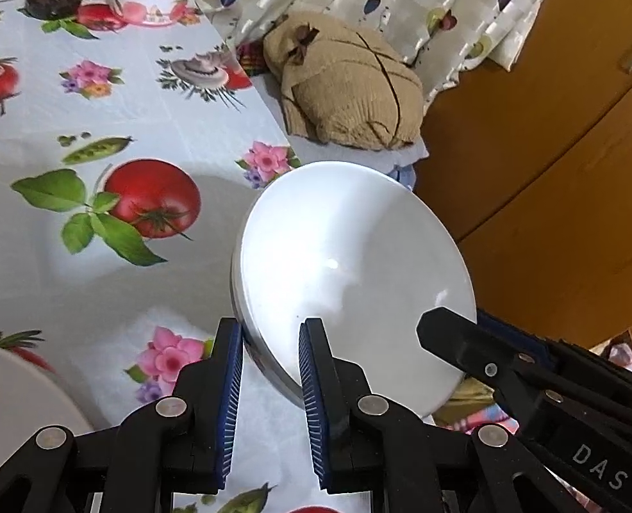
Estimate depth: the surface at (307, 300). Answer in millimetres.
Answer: 185 mm
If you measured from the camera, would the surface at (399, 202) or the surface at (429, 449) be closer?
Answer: the surface at (429, 449)
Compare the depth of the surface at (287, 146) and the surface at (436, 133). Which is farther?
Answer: the surface at (436, 133)
